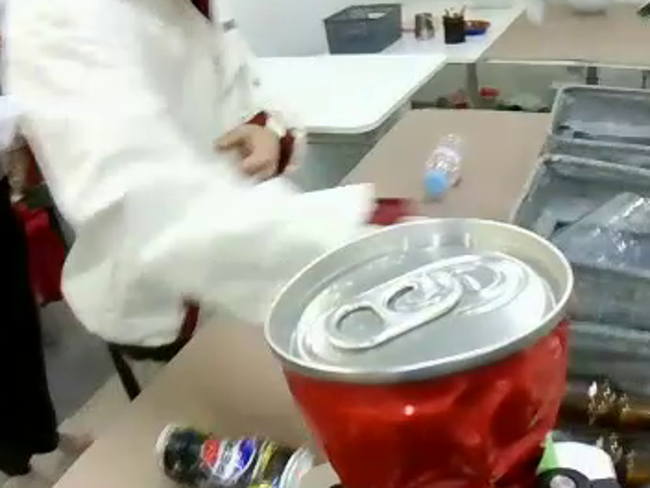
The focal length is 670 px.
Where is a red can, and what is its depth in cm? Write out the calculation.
Position in the image: (418, 342)
Endpoints: (304, 412), (566, 323)
Apparent span = sqrt((566 - 304)**2 + (412 - 323)**2) = 277 px
Physical span ~ 4.4 cm
Distance = focal length * physical span / apparent span = 670 * 4.4 / 277 = 10.6 cm
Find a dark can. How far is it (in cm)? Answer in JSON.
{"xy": [259, 468], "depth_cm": 51.2}
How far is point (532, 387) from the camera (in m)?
0.098
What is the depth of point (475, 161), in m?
1.109
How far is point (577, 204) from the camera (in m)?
0.857
